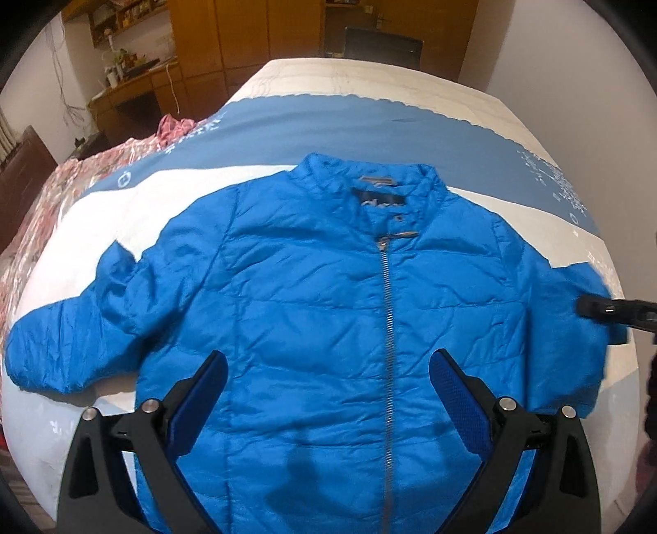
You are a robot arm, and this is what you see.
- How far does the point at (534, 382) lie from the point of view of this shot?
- It's 183 millimeters away.
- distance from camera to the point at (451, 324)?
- The depth is 220 millimeters.
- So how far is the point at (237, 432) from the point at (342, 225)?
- roughly 220 millimeters
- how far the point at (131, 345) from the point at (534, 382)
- Roughly 394 millimeters.
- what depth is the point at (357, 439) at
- Roughly 167 millimeters.
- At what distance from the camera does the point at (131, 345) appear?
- Approximately 174 millimeters.
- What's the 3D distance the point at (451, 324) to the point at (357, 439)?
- 135 millimeters or so.
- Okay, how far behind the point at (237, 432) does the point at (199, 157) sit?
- About 171 millimeters further away.
